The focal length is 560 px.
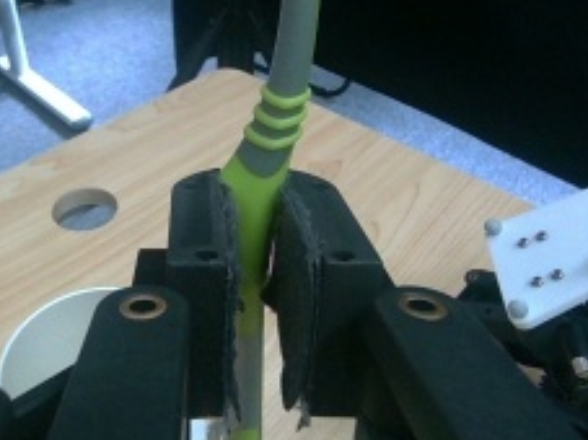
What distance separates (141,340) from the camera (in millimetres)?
65

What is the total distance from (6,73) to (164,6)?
0.731m

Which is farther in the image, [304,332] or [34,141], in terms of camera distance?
[34,141]

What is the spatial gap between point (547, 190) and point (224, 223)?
1542mm

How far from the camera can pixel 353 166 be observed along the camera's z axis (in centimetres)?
48.5

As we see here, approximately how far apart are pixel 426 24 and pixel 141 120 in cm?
80.7

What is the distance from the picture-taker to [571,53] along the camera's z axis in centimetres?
102.0

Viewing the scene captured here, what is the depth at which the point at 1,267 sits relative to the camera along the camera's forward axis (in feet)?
1.173

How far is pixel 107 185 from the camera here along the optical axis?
0.432m

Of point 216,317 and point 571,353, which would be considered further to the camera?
point 571,353

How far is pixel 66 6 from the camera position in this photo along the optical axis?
6.601 feet

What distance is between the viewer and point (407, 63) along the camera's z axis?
3.979ft

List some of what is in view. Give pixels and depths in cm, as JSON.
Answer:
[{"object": "green handle", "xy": [265, 169], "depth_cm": 9.6}]

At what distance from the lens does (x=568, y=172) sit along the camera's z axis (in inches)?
44.88

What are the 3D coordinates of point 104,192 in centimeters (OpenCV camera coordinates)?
(-14.9, -2.1, 42.6)

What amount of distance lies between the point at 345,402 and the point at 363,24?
48.58 inches

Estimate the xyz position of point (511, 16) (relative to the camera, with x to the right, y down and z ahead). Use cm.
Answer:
(37.2, -35.6, 104.4)

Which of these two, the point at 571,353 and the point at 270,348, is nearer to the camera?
the point at 571,353
